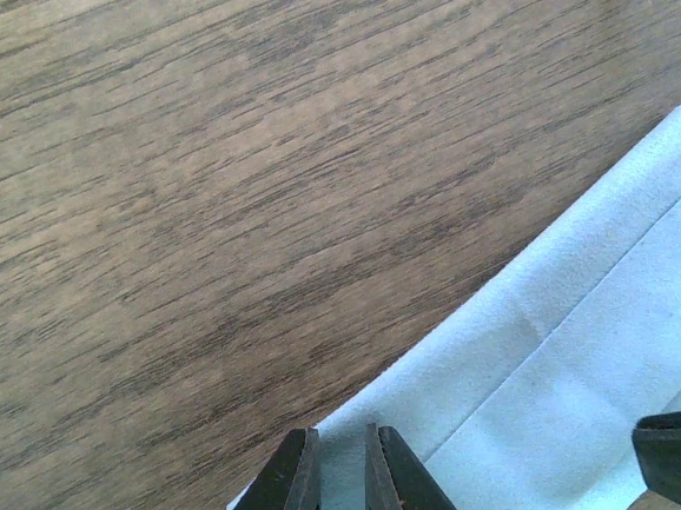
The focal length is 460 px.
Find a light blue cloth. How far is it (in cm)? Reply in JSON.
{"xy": [517, 401], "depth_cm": 10.1}
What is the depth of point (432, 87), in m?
0.11
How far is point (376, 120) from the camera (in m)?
0.10
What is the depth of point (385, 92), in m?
0.11
